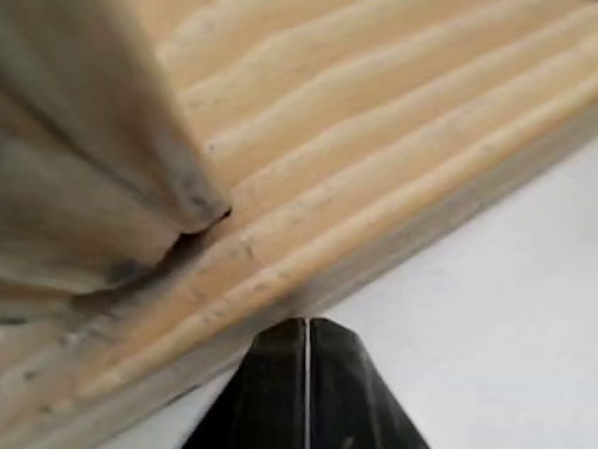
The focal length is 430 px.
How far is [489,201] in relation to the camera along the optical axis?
0.375 ft

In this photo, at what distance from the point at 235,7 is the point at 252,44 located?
0.010 meters

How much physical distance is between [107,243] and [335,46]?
0.066 m

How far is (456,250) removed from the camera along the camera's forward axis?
113mm

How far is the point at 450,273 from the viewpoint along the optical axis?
0.109 m

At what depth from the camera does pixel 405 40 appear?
102 mm

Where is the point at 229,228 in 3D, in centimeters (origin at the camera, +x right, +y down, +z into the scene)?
(-1.3, 0.1, 8.0)

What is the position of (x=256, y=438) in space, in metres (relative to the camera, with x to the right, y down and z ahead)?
(-0.006, 0.030, 0.057)

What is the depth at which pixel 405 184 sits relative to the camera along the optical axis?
0.084m

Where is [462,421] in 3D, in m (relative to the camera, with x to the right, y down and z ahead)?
(0.037, 0.045, 0.093)

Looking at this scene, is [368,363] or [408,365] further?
[408,365]

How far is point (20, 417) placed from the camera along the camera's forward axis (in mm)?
67

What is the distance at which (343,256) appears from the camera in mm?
79

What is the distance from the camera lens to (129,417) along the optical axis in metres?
0.082

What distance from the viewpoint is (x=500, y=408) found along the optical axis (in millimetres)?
95

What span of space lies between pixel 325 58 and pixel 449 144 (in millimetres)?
33

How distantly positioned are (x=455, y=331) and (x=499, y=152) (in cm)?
4.2

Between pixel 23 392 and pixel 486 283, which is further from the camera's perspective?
pixel 486 283

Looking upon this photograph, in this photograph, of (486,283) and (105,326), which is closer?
(105,326)

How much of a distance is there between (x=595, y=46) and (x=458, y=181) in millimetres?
49

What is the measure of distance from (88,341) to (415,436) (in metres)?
0.055
